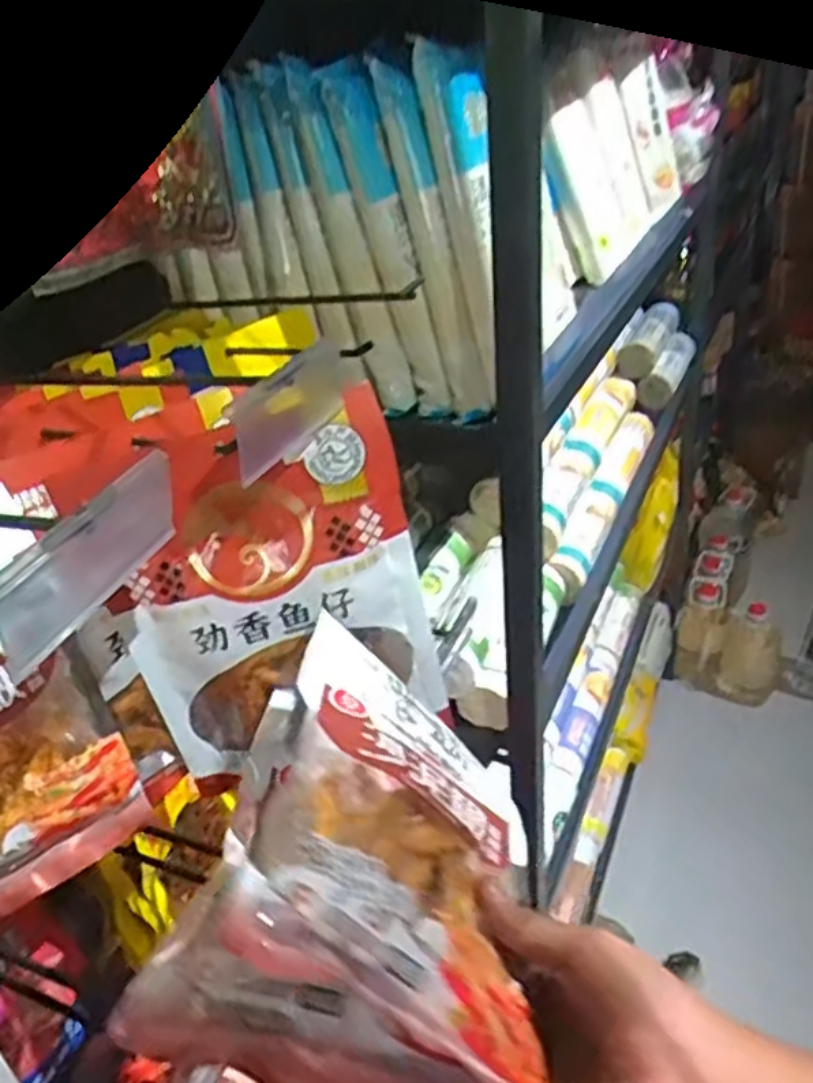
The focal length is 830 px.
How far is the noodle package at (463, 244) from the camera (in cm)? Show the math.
Opposite edges: (442, 47), (489, 406)
Actual size ~ 28.2 cm
Size in pixels = sqrt((489 - 442)**2 + (406 - 47)**2) = 362 px
Depth = focal length * actual size / size in pixels = 830 * 28.2 / 362 = 64.7 cm
